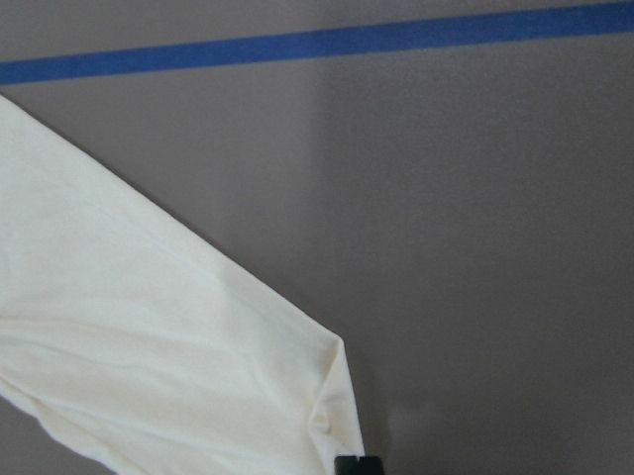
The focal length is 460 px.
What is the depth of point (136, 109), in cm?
19.6
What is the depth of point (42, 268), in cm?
21.0
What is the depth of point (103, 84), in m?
0.20
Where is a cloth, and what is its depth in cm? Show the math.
Location: (155, 358)
Opposite edges: (60, 441), (206, 241)
Size in the image = sqrt((206 - 60)**2 + (441 - 241)**2) = 248 px
Actual size ~ 11.2 cm
Depth = focal length * actual size / size in the image = 460 * 11.2 / 248 = 20.8 cm
